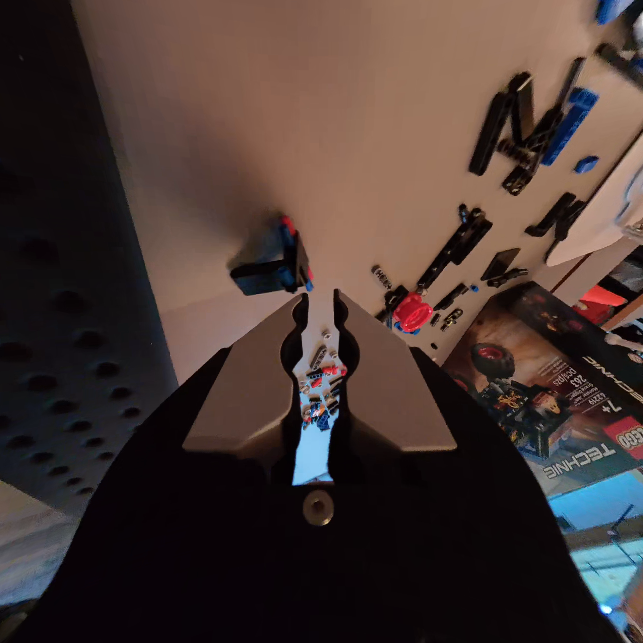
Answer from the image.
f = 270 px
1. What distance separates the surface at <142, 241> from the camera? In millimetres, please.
About 118 millimetres
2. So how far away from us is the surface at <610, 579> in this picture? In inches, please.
About 171.8 inches
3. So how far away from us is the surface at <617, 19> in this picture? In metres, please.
About 0.142 metres
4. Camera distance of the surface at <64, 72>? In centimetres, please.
About 7.1 centimetres
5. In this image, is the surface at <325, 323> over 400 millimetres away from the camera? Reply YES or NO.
NO
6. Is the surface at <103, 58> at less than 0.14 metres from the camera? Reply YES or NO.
YES
